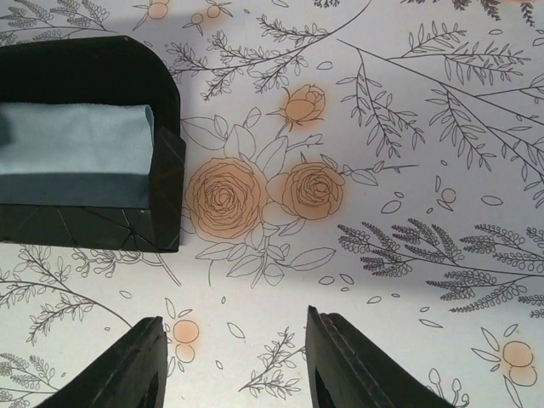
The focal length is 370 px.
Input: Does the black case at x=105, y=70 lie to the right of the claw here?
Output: No
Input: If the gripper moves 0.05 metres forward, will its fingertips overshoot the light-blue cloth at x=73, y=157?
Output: No
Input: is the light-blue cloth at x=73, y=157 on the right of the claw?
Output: No
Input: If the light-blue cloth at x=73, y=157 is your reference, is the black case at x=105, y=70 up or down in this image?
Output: up
